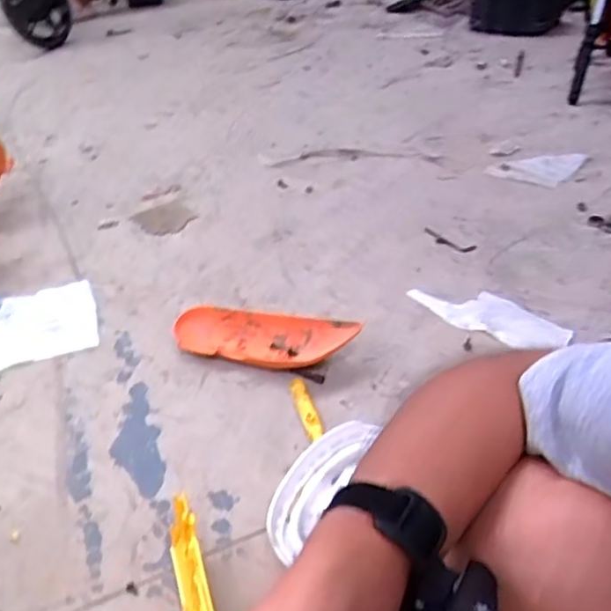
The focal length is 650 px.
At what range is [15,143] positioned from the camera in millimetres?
2157

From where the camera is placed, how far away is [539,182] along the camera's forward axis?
1696 millimetres

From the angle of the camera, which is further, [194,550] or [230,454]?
[230,454]

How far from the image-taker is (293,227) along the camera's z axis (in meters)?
1.534

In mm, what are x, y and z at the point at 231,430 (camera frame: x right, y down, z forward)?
(-115, 192, 996)

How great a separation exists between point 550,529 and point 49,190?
1.722 metres

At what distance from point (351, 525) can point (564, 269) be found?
1.188 meters

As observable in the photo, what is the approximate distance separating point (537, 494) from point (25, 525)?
29.68 inches

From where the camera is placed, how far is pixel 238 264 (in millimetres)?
1350

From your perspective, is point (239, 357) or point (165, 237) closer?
point (239, 357)

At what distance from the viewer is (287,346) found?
1130mm

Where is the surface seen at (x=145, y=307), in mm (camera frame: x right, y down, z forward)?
(-321, 4, 1296)

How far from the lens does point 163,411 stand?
1036 mm

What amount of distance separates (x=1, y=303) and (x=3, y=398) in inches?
12.12

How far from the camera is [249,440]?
972 millimetres

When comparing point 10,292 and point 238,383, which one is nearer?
point 238,383

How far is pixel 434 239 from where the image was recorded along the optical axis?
4.752 feet

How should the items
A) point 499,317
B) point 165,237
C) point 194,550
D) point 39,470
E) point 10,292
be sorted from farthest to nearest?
1. point 165,237
2. point 10,292
3. point 499,317
4. point 39,470
5. point 194,550

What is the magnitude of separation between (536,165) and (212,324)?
1.045 m

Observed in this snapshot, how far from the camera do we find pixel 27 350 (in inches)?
46.55

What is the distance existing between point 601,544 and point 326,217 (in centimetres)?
130.3

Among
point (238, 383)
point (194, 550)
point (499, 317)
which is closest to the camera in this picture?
point (194, 550)

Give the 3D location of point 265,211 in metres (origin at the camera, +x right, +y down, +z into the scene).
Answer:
(-0.097, -0.225, 1.580)
